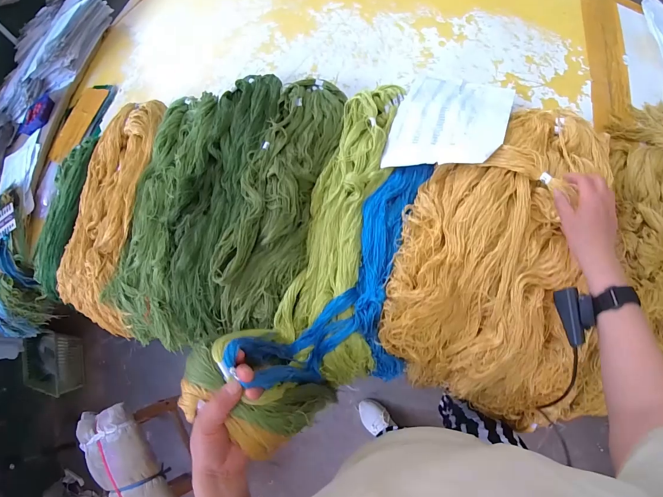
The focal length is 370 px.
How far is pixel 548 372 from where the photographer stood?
469 millimetres

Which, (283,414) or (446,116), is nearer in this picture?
(283,414)

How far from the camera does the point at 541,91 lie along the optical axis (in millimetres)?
666

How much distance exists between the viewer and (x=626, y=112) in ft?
2.00

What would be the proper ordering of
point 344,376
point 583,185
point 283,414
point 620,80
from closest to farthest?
point 283,414, point 583,185, point 344,376, point 620,80

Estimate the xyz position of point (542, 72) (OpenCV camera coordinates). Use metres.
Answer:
(0.452, -0.429, 0.673)

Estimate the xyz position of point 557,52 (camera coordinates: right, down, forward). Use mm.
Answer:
(509, -511, 677)

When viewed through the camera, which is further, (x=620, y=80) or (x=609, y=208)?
(x=620, y=80)

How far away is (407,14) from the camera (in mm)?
774

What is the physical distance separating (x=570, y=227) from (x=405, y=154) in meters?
0.30

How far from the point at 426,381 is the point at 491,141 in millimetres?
412

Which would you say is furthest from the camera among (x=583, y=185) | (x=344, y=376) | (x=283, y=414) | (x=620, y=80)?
(x=620, y=80)

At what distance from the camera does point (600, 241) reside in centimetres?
34.6

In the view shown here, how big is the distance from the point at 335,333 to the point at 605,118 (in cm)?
74.3

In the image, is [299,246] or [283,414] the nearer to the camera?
[283,414]

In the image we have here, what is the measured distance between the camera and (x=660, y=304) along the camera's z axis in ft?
1.33

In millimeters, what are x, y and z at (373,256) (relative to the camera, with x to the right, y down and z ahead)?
(67, 13, 584)

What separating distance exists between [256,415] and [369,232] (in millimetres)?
354

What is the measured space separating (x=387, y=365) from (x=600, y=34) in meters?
0.99

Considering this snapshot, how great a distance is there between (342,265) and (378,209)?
0.11m

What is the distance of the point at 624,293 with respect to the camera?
30.2 centimetres

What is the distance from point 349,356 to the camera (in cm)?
55.2

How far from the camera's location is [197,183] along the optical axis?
629 mm
